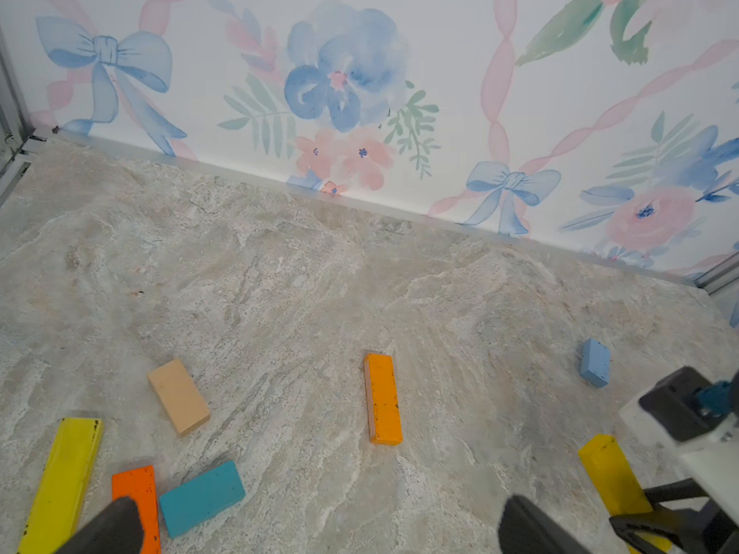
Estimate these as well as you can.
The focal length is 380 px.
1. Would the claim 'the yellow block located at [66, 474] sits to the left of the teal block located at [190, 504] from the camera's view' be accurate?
Yes
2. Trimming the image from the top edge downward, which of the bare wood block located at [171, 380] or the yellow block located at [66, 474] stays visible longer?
The yellow block
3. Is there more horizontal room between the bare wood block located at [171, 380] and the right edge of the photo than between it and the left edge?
Yes
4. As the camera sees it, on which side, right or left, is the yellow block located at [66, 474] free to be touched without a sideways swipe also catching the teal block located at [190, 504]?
Left
